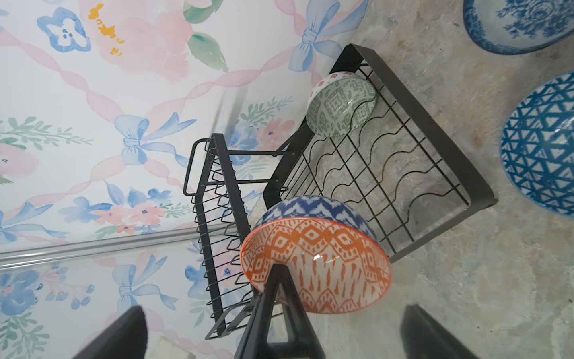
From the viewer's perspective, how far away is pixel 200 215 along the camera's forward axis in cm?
58.3

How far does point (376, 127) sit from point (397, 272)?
224mm

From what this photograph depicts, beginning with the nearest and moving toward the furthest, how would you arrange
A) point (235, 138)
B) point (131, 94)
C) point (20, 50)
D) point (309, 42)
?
point (20, 50)
point (131, 94)
point (309, 42)
point (235, 138)

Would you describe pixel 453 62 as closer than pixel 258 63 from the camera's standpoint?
Yes

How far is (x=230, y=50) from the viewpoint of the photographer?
469 mm

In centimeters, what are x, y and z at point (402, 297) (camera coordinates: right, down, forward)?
(18.3, 17.6, 44.8)

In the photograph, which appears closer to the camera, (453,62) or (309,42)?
(453,62)

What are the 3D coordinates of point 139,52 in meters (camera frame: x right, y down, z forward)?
(-0.239, -0.192, 0.419)

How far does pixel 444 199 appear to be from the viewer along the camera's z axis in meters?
0.366

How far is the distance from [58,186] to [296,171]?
533mm

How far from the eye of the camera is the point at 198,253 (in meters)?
0.912

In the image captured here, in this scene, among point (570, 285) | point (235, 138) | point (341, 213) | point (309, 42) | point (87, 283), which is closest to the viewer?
point (341, 213)

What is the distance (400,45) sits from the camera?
16.86 inches

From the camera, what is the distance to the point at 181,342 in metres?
0.755

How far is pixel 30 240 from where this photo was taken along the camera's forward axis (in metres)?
0.674

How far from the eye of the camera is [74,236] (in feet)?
2.387

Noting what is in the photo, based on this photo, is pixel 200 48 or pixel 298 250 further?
pixel 200 48

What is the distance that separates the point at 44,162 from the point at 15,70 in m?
0.202

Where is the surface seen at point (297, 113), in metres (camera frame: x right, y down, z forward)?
(0.021, -0.151, 0.655)

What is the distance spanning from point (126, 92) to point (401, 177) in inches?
19.00

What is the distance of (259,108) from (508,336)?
1.720ft

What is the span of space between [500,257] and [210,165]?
0.460m

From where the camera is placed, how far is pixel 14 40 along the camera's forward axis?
350 mm
